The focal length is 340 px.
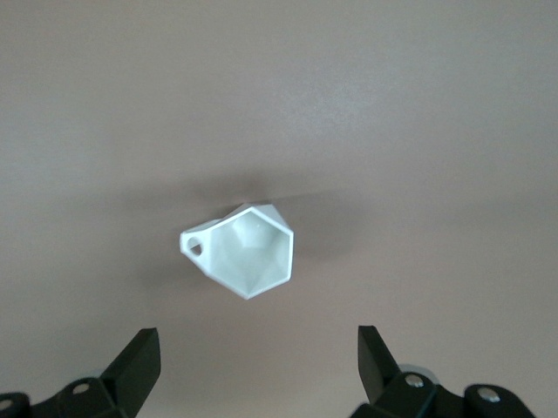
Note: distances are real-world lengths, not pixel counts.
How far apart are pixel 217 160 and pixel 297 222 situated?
11.5cm

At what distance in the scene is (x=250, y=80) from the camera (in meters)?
0.361

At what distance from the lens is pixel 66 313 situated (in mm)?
418

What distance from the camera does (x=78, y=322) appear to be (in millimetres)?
420

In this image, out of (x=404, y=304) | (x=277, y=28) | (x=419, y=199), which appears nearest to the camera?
(x=277, y=28)

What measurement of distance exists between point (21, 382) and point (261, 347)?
319 mm

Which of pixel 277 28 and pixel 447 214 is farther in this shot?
pixel 447 214

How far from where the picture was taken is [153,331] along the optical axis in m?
0.143

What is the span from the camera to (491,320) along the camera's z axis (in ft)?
1.353

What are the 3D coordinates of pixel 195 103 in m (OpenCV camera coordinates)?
(-0.093, -0.117, 0.366)

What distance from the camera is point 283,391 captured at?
436mm

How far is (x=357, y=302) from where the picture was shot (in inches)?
16.14

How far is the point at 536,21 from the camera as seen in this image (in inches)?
13.58

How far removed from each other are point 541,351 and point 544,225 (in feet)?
0.537

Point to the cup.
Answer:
(249, 252)

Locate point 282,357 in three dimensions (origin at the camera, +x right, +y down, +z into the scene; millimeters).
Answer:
(2, 187, 427)

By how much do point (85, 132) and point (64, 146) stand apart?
30 mm

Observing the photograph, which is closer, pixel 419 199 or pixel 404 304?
pixel 419 199
